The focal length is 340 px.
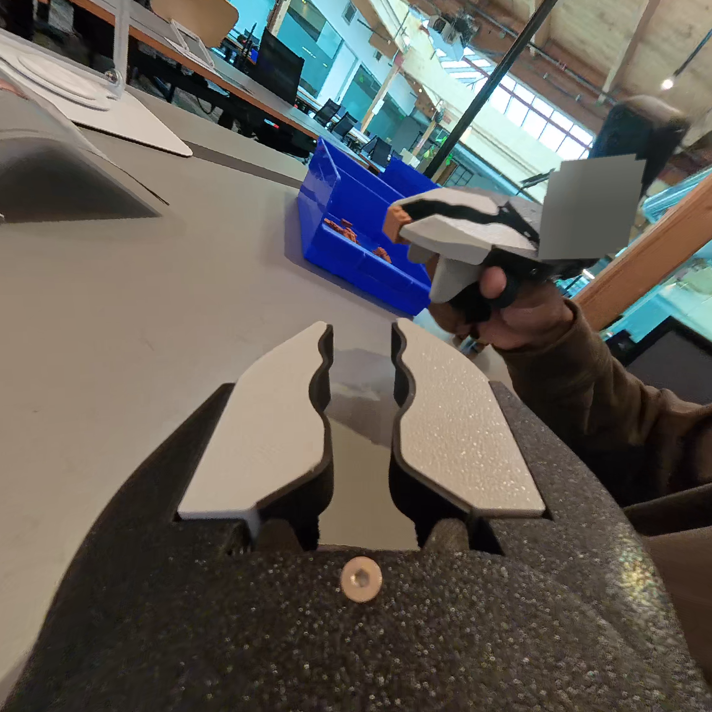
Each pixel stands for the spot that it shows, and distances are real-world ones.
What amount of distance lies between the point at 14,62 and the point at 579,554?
0.548 metres

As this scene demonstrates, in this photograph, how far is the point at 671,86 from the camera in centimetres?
372.0

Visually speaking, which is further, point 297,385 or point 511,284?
point 511,284

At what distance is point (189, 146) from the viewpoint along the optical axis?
1.533 feet

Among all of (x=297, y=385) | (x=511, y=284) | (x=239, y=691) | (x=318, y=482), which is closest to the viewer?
(x=239, y=691)

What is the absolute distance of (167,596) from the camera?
0.050 metres

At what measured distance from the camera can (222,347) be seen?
0.227 m

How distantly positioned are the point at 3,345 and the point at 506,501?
20.4 cm

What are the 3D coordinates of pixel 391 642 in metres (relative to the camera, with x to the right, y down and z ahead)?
(0.005, 0.037, 0.044)

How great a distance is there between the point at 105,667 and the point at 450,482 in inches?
2.24

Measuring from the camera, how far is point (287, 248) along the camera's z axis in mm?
408

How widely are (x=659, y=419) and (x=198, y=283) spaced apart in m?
0.461

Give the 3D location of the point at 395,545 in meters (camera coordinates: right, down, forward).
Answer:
(0.023, 0.108, 0.194)

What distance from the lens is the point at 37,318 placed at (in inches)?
6.63

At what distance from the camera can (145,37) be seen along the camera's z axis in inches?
52.12

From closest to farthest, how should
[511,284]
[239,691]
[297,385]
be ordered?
[239,691] → [297,385] → [511,284]

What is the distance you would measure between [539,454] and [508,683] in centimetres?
4.3

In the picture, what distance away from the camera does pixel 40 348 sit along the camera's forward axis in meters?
0.159

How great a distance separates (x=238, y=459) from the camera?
0.242 ft

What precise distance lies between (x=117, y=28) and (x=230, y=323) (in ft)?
1.407

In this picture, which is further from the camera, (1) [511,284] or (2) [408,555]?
(1) [511,284]

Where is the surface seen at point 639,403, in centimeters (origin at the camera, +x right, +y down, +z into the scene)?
(29.4, 4.9, 34.3)
